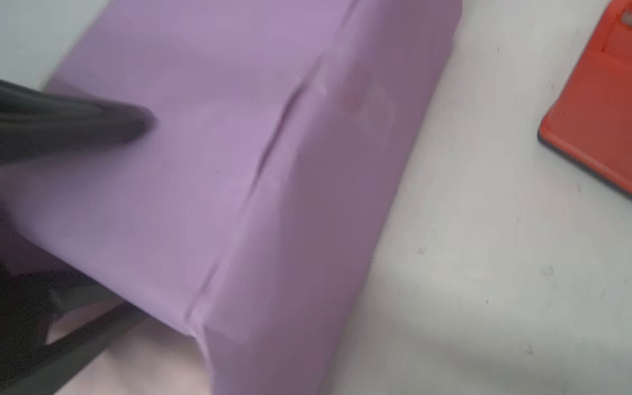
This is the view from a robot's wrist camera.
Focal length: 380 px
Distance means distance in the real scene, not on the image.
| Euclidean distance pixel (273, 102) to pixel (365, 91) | 3.7 cm. |
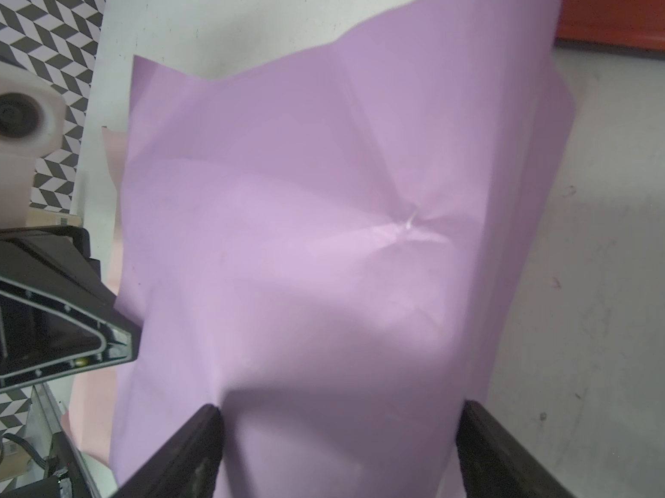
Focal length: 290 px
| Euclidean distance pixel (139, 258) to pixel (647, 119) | 19.9 cm. |
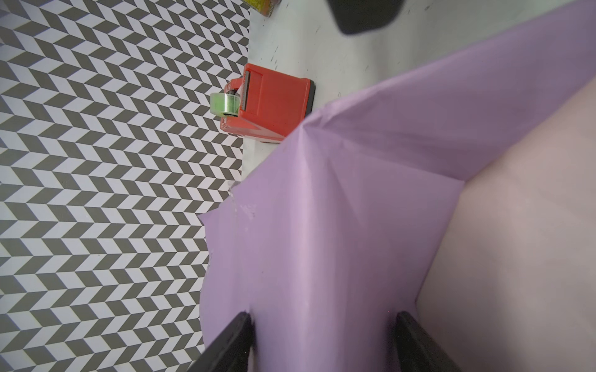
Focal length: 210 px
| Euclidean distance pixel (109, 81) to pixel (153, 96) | 6.7 cm. |
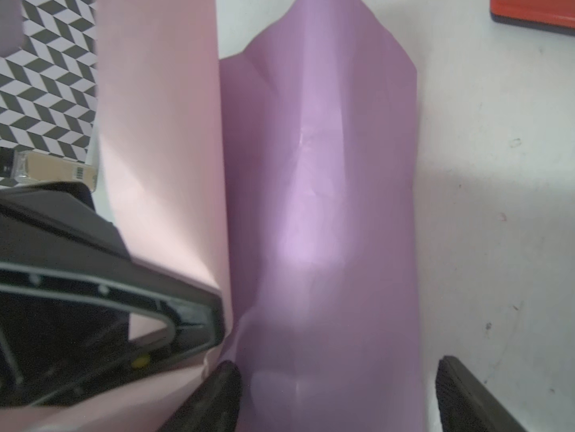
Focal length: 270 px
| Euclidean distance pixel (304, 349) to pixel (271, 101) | 7.8 cm. |
